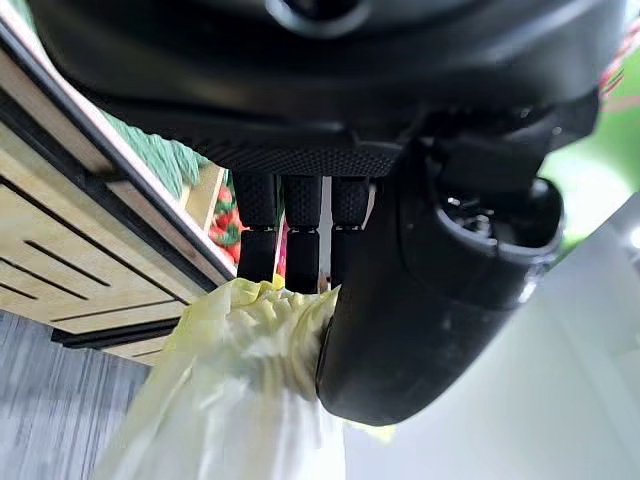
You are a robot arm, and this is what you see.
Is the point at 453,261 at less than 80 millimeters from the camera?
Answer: yes
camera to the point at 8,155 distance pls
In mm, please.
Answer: 356
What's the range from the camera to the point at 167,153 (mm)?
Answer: 478
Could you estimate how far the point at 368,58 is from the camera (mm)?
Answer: 42
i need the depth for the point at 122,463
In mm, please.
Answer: 84
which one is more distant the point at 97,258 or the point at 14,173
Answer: point at 97,258
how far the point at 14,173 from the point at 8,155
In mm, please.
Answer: 33
